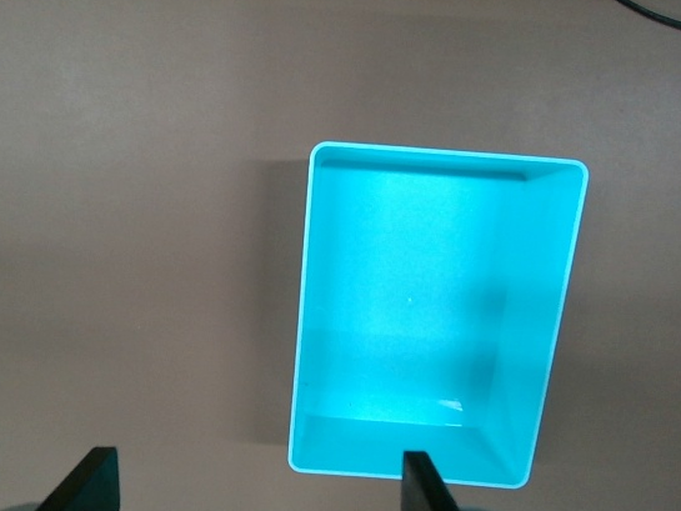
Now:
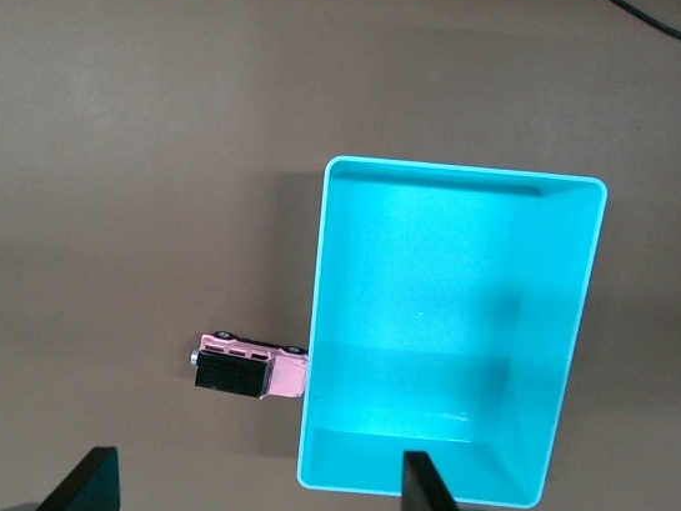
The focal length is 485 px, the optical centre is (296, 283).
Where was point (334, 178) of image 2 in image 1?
[320, 165]
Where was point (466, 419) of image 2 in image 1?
[456, 404]
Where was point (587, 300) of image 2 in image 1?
[574, 283]
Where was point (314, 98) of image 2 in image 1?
[298, 87]
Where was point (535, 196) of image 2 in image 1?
[519, 181]
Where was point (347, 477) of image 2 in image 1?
[338, 462]
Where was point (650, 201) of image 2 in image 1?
[633, 184]
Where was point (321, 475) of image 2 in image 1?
[313, 459]
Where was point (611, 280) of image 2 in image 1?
[597, 263]
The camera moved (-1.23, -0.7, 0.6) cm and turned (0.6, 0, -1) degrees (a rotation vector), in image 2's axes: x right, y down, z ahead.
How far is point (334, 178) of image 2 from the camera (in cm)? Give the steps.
In image 1: (320, 165)
Lens distortion: small
Corrected for the turn = (320, 165) rotated by (-0.6, 0, 1) degrees = (322, 171)
Parallax in x = 322 - 334 = -12 px
Pixels from centre = 322 - 296 = 26 px
Depth = (focal length · move right - pixels from centre · move ahead) / parallax = (485 · (-1.23) - 26 · 0.6) / (-12) = (-596.55 - 15.6) / (-12) = -612.15 / (-12) = 51.0 cm
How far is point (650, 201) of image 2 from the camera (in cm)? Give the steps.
In image 1: (633, 184)
Lens distortion: small
Corrected for the turn = (633, 184) rotated by (-0.6, 0, 1) degrees = (634, 195)
Parallax in x = 634 - 650 = -16 px
Pixels from centre = 634 - 296 = 338 px
Depth = (focal length · move right - pixels from centre · move ahead) / parallax = (485 · (-1.23) - 338 · 0.6) / (-16) = (-596.55 - 202.8) / (-16) = -799.35 / (-16) = 50.0 cm
